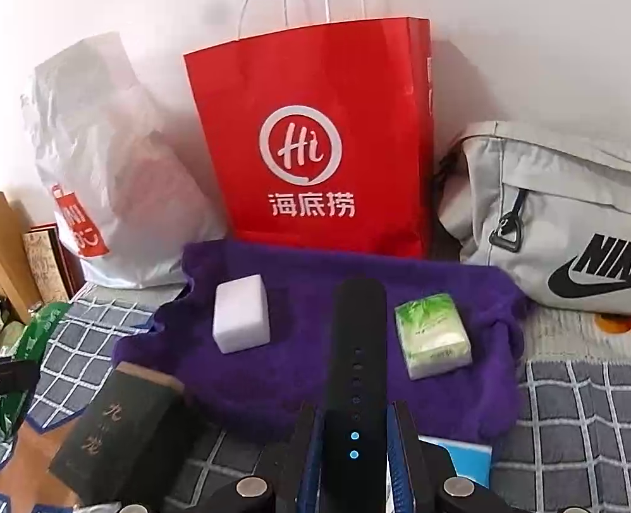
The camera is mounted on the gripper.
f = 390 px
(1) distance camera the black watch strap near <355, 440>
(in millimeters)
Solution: 107 mm
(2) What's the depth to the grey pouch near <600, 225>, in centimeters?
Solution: 28.9 cm
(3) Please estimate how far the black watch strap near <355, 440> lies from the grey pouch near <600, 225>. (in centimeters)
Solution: 32.2 cm
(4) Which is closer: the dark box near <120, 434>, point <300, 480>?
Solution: Point <300, 480>
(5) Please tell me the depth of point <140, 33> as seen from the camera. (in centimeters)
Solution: 46.5 cm
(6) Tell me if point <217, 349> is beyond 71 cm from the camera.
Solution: No
